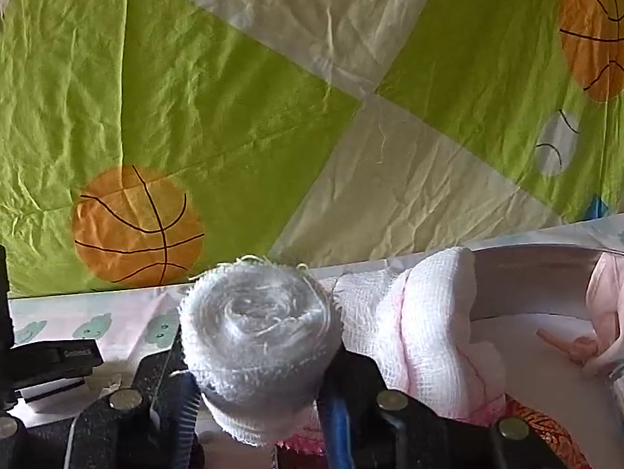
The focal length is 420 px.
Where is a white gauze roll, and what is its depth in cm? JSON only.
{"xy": [262, 332], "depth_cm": 8.4}
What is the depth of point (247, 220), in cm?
41.6
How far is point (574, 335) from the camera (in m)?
0.219
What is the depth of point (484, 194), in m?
0.388
